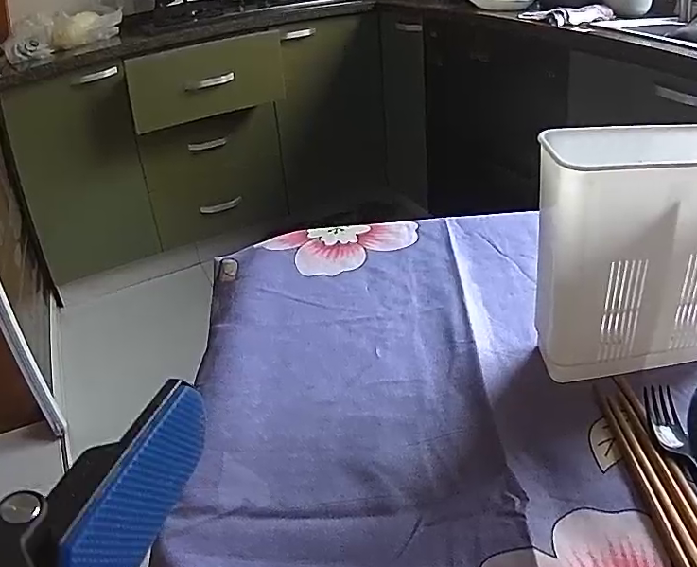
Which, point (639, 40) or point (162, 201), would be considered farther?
point (162, 201)

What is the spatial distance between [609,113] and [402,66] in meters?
0.871

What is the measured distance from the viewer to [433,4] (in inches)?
62.18

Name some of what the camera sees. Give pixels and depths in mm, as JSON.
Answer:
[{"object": "chopsticks", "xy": [688, 551], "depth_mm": 241}]

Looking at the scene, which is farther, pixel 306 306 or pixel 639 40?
pixel 639 40

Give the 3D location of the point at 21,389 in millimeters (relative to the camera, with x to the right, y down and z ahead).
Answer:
(-828, 278, 1280)

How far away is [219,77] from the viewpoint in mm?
1619

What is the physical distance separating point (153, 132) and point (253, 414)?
4.997 feet

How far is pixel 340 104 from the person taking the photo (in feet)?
6.322

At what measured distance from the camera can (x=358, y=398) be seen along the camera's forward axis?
0.384m

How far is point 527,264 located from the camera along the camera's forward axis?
49.2 centimetres

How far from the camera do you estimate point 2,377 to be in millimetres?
1250

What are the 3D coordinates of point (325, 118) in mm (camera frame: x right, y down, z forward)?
(-86, -557, 1933)

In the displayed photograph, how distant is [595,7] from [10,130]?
167.3cm

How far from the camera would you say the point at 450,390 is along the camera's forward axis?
37.9 cm

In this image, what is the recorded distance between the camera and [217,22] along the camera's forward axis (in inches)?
64.48

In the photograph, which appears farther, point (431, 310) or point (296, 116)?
point (296, 116)

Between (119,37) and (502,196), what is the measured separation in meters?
1.293
